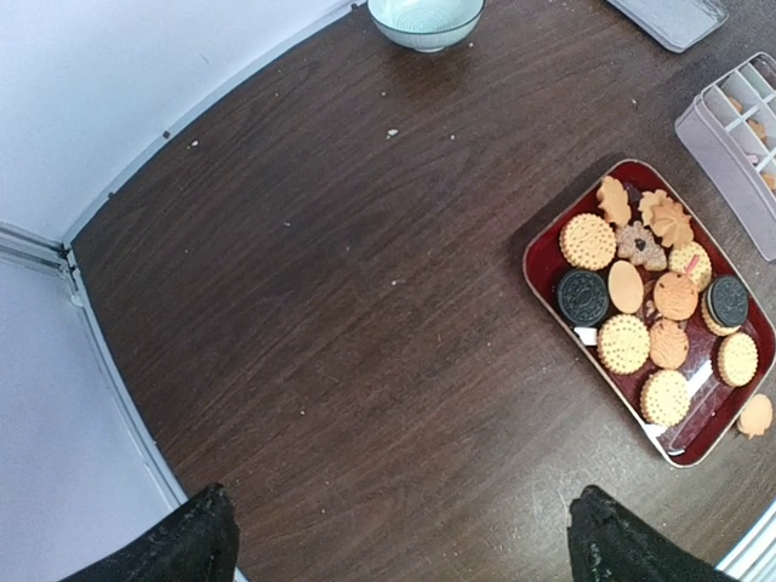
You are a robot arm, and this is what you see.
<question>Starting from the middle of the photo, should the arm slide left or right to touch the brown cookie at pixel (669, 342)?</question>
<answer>right</answer>
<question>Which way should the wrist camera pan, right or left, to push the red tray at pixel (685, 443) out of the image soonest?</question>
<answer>left</answer>
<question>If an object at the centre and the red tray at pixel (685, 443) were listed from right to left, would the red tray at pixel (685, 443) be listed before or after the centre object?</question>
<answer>before</answer>
